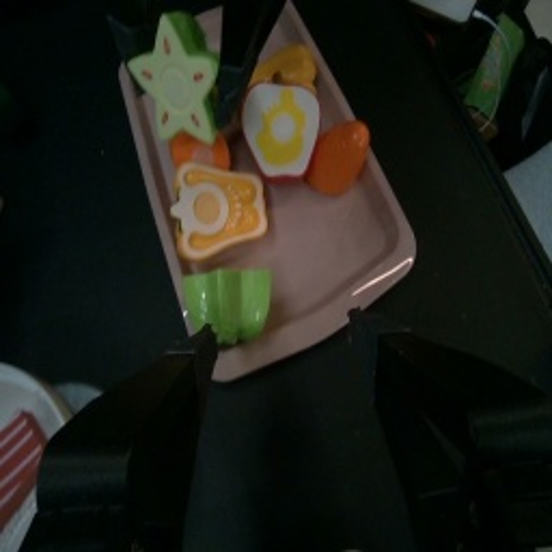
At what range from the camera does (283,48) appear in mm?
262

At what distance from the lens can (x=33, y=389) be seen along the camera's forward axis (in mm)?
152

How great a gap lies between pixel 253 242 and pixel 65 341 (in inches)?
5.06

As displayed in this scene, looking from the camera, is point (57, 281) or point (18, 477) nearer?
point (18, 477)

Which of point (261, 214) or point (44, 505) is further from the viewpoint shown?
point (261, 214)

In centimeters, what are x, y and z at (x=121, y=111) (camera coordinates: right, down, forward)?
(-12.1, -9.8, 26.1)

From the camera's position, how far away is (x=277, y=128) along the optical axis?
222 millimetres

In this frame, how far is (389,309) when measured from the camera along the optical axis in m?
0.217

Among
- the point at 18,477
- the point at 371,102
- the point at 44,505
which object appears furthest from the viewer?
the point at 371,102

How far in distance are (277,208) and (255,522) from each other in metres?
0.147

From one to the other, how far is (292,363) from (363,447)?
0.055 meters

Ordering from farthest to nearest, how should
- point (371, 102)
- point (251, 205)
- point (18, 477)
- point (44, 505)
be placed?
1. point (371, 102)
2. point (251, 205)
3. point (18, 477)
4. point (44, 505)

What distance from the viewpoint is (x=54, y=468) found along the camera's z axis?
69mm

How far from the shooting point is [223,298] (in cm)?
18.5

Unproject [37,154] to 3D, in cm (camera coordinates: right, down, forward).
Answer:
(-18.0, -7.0, 25.1)

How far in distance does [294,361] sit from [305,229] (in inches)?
2.67

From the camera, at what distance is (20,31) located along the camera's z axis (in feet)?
0.936

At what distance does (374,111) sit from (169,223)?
16.6cm

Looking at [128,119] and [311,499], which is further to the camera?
[128,119]

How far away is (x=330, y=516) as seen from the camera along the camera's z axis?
0.608 feet

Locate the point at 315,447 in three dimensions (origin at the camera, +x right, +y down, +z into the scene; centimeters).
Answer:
(2.2, 7.3, 19.5)

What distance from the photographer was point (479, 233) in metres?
0.231

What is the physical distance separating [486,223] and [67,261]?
0.288 m
